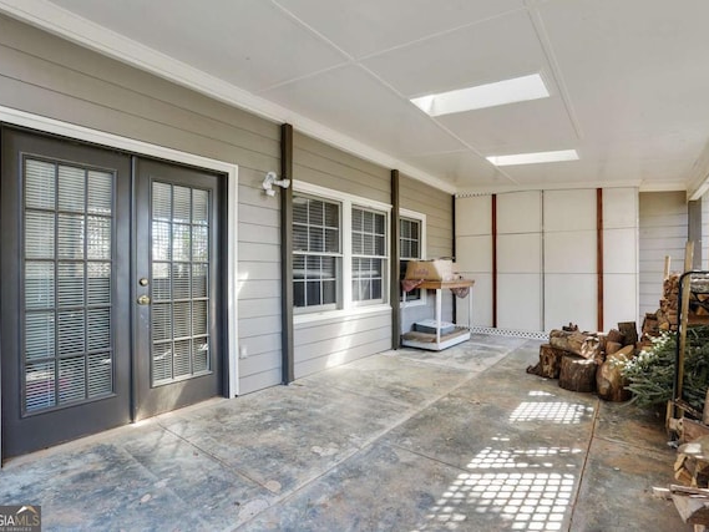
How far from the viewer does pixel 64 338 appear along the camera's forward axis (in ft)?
9.03

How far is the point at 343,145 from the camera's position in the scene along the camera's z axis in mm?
4861

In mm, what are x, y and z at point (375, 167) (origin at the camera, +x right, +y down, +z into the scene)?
(293, -1358, 5606)

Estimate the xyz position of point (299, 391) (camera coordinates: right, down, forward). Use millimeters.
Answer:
(-527, 1210, 3924)

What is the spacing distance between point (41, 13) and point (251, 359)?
2921 mm

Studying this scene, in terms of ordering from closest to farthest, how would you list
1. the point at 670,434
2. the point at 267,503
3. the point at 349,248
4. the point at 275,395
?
the point at 267,503
the point at 670,434
the point at 275,395
the point at 349,248

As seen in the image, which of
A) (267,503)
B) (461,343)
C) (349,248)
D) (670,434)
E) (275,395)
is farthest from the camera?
(461,343)

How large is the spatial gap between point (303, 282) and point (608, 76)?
340 cm

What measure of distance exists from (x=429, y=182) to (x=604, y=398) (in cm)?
426

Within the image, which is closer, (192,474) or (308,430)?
(192,474)

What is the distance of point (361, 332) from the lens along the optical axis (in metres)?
5.35

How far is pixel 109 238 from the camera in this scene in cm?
297

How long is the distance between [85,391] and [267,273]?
174cm

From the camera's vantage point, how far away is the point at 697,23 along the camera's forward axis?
246 cm

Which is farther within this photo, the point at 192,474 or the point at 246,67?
the point at 246,67

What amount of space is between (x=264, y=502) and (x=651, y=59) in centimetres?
383

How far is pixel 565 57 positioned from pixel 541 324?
5.32 m

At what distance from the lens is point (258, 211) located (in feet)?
12.9

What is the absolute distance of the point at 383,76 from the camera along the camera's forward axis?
130 inches

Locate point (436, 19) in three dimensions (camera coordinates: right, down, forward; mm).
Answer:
(510, -1530, 2516)

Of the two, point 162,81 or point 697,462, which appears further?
point 162,81

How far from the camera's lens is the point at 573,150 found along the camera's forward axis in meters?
5.26

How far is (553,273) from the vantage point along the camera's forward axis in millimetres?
7155
